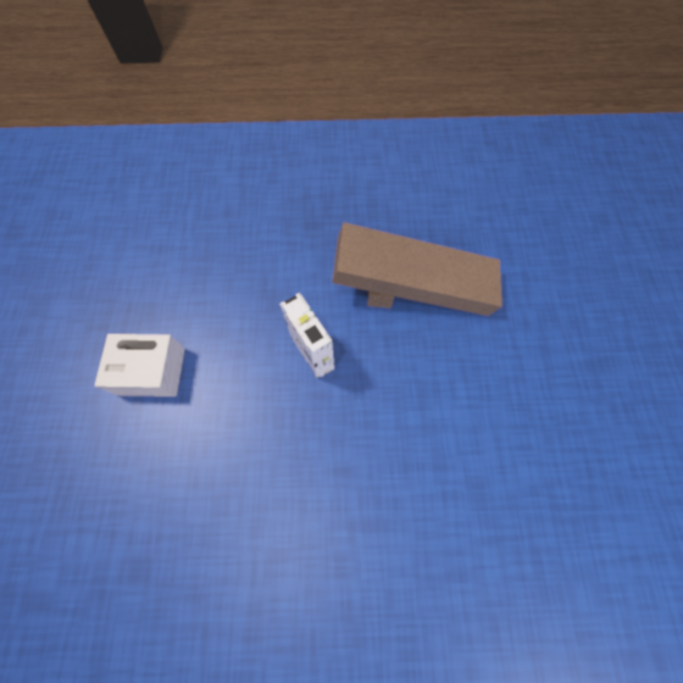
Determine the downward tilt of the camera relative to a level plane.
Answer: 69 degrees
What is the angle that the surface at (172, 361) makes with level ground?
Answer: 90 degrees
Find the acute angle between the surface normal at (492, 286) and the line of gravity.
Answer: 14 degrees
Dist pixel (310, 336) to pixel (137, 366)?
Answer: 7.9 inches
